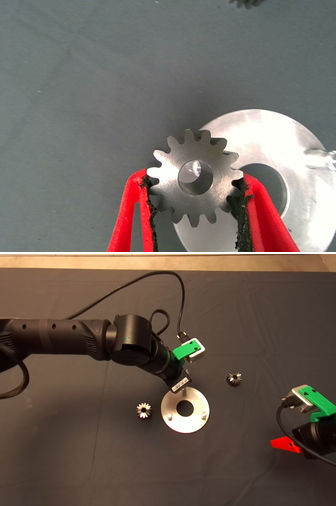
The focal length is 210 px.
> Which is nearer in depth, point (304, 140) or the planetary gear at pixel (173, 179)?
The planetary gear at pixel (173, 179)
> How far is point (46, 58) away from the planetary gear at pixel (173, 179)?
~15.0 cm
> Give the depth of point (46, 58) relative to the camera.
~16.3 cm
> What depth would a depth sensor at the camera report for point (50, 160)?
~15.7 cm
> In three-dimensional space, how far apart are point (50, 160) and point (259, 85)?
~17.8 cm
